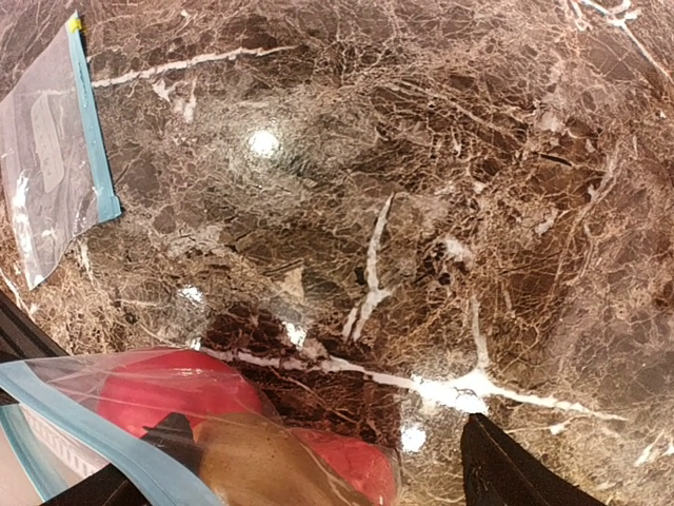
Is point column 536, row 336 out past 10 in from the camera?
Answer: No.
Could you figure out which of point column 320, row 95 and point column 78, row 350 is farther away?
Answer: That would be point column 78, row 350.
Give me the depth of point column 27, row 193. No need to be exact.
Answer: Estimated at 9 in.
